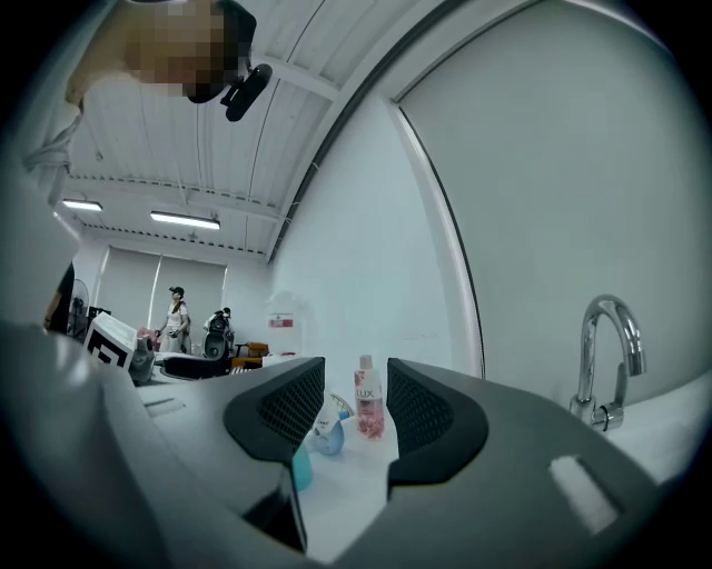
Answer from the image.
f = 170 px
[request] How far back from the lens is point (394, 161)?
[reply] 59.5cm.
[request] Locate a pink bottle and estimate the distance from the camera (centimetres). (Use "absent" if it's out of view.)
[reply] (366, 415), 31.4cm
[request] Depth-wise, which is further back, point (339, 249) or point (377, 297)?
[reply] Point (339, 249).
